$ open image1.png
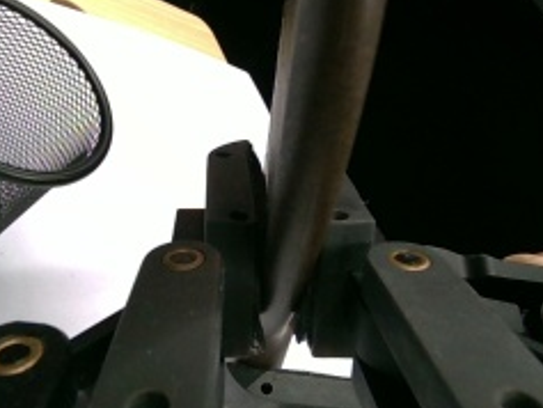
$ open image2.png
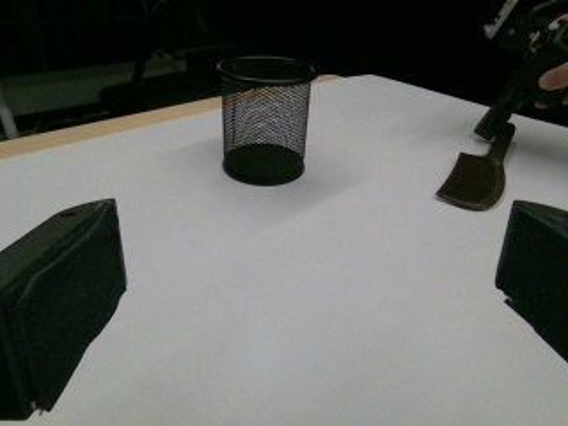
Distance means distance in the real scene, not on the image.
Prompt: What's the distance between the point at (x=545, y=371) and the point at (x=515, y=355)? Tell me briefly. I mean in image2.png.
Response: approx 16 mm

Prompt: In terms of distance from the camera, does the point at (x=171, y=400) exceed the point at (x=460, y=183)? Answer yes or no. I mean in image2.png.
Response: no

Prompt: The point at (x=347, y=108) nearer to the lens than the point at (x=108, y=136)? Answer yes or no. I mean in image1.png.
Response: yes

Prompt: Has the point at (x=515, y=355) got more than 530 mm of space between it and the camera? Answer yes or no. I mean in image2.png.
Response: no

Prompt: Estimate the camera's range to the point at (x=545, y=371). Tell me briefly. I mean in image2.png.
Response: 213 mm, roughly.

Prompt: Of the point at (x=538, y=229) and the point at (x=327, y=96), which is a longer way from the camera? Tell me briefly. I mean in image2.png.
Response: That's the point at (x=327, y=96).

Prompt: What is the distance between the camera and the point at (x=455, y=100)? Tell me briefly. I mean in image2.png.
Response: It's 637 mm away.

